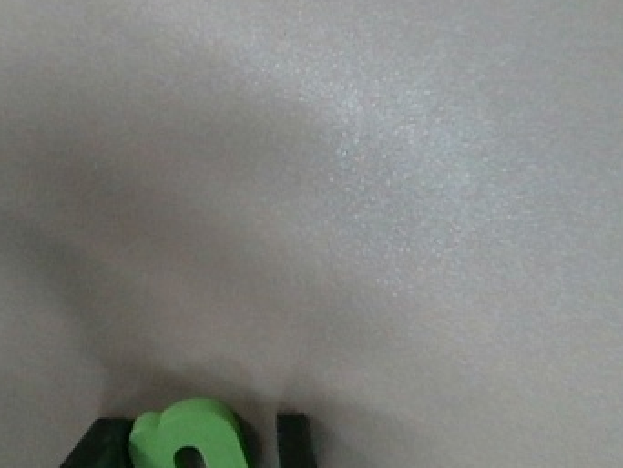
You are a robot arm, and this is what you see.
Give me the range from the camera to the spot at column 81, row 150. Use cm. 14.1 centimetres.
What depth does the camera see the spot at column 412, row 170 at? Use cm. 15.0 centimetres.
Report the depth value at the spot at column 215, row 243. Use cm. 14.7 centimetres.
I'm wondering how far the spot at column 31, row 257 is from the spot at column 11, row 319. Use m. 0.014 metres.
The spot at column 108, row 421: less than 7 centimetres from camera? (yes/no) No.
